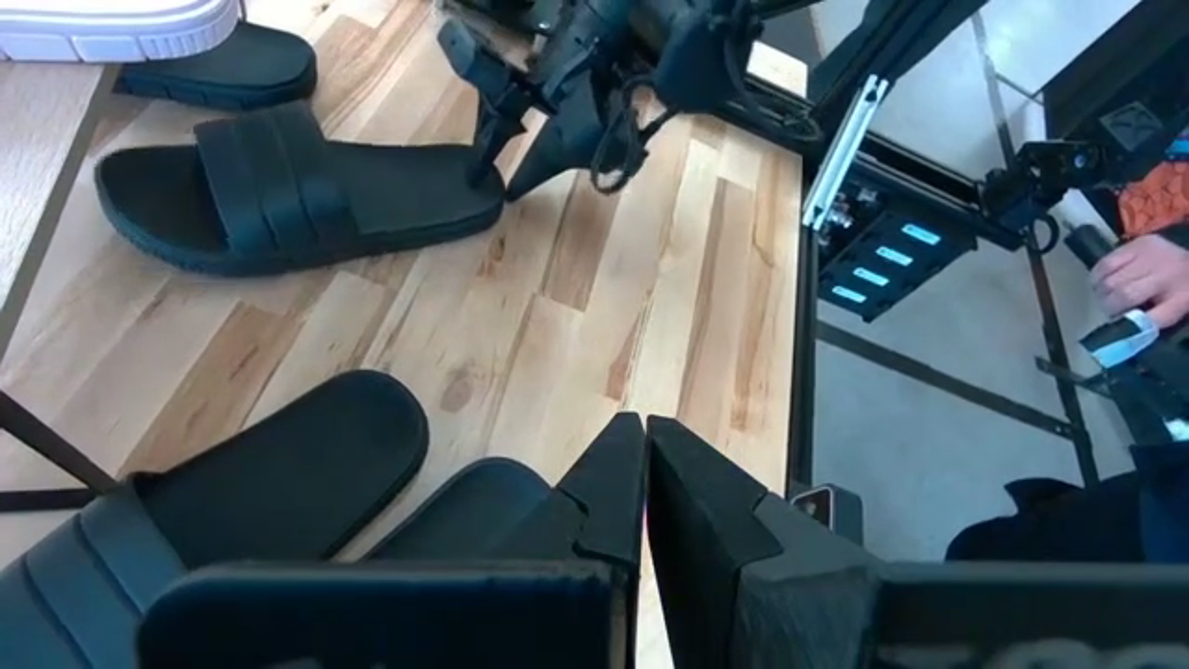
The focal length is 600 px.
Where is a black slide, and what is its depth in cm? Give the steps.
Pixel: (270, 201)
Opposite edges: (284, 104), (315, 267)
Span in pixels = √((315 − 284)² + (267 − 104)²) = 166 px
Real span ≈ 10.9 cm
Distance = focal length × real span / span in pixels = 600 × 10.9 / 166 = 39.4 cm
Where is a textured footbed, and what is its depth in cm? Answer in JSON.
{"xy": [418, 207], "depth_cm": 44.5}
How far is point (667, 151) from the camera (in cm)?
60.9
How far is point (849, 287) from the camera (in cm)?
80.3
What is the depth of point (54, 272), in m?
0.366
